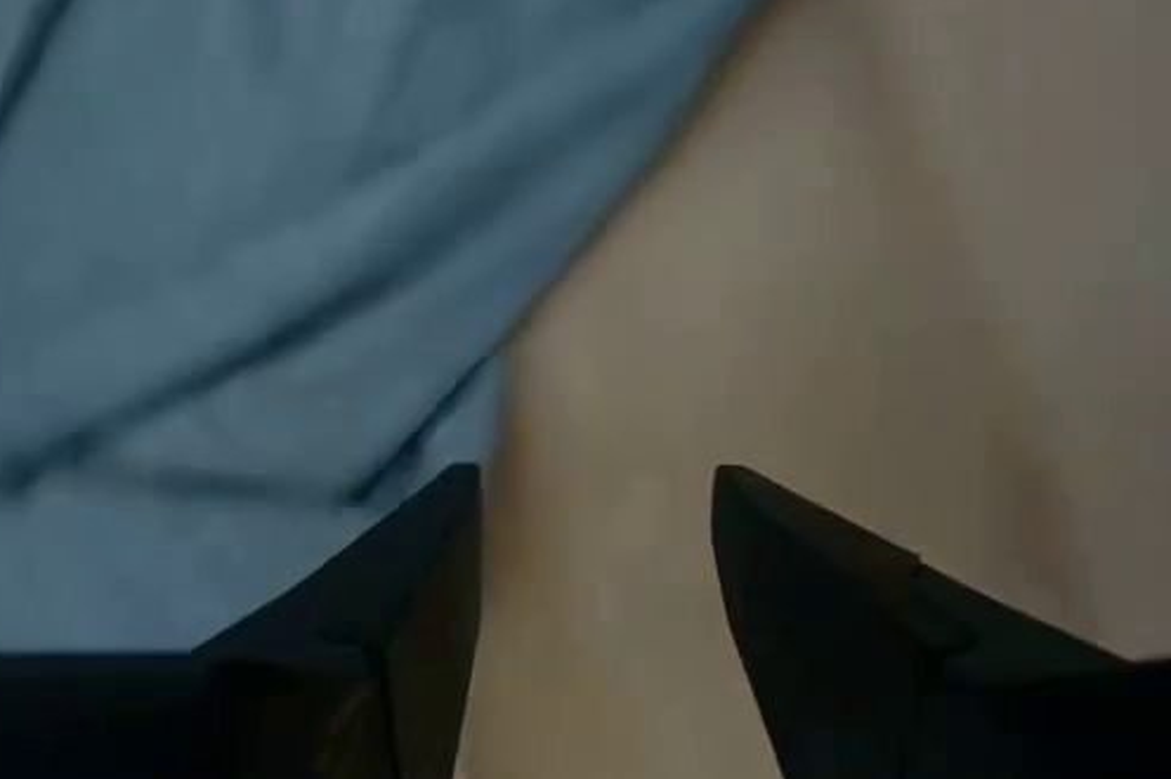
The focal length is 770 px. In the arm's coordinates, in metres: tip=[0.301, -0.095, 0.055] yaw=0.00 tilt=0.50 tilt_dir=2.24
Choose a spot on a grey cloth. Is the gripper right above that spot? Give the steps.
Grey cloth: pixel (234, 164)
Spot straight below the gripper: (675, 469)
Gap right in the image ≈ -0.110 m
Gap up in the image ≈ 0.076 m
Image right, in the arm's axes = (cos(yaw), sin(yaw)) = (cos(0.00), sin(0.00)) = (1.000, 0.000)
Image up, in the arm's axes = (-sin(yaw), cos(yaw)) = (0.000, 1.000)
Move = gap right × image right + gap up × image up = -0.110 × (1.000, 0.000) + 0.076 × (0.000, 1.000) = (-0.110, 0.076) m
New position = tip + move = (0.301, -0.095) + (-0.110, 0.076) = (0.191, -0.019) m
Distance to move = √((-0.110)² + 0.076²) = 0.134 m
Lined up (within 0.02 m)? 0.134 ≥ 0.02, so no
